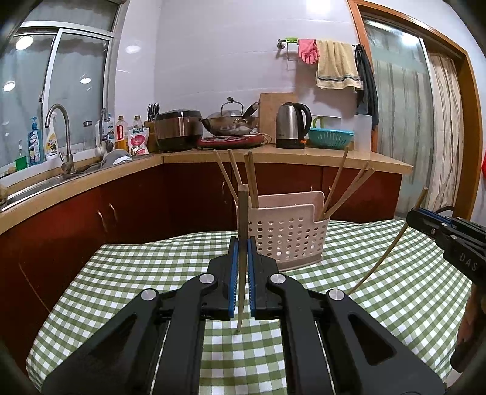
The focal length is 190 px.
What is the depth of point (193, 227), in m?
0.947
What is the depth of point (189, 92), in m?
1.294
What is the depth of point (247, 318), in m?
0.255
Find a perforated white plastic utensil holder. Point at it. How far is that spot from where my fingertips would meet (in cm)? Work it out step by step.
Where the fingertips would meet: at (243, 244), depth ≈ 13.1 cm
Perforated white plastic utensil holder: at (285, 229), depth ≈ 33.2 cm
Ahead = object depth − fingertip depth = 33.2 − 13.1 = 20.1 cm
Right of the fingertips ≈ 7.8 cm
Down from the fingertips ≈ 2.7 cm
Total distance = √(ahead² + right² + down²) = √(20.1² + 7.8² + 2.7²) = 21.7 cm
